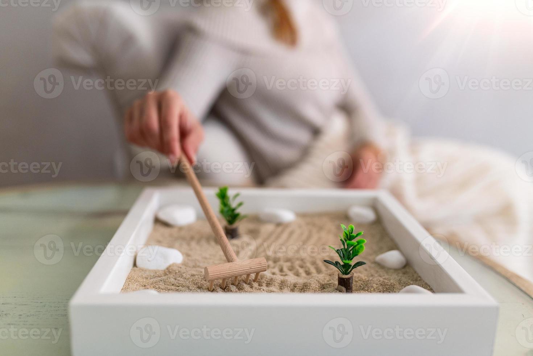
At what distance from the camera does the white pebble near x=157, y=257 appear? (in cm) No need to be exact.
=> About 36 cm.
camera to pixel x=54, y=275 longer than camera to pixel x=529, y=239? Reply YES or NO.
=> NO
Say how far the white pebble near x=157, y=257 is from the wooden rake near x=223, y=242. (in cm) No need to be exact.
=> I'd say 4 cm.
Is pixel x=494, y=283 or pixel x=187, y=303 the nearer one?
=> I'd say pixel x=187, y=303.
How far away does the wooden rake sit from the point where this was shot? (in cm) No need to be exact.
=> About 36 cm.
